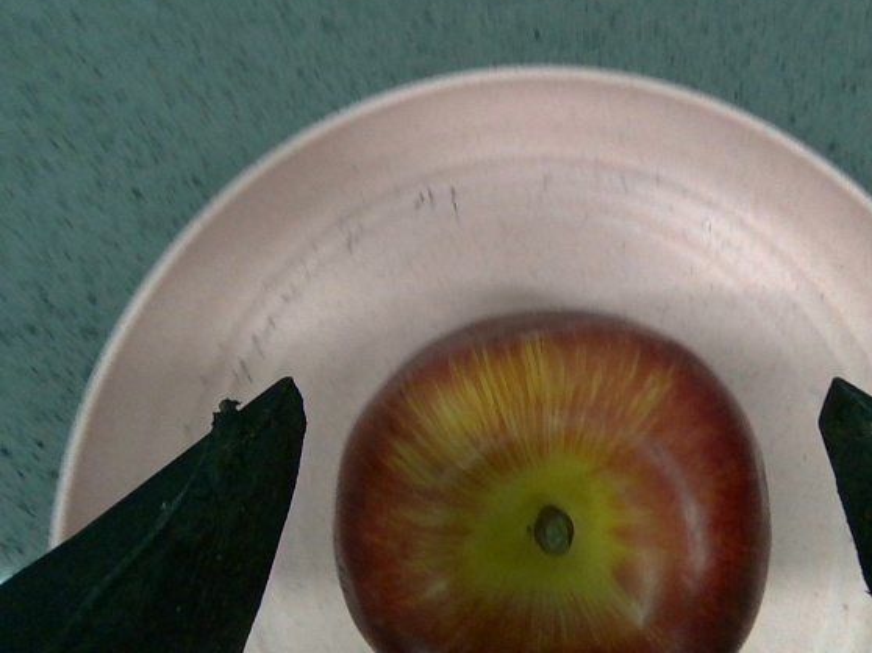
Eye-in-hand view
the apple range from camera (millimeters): 94
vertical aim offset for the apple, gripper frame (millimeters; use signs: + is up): -7
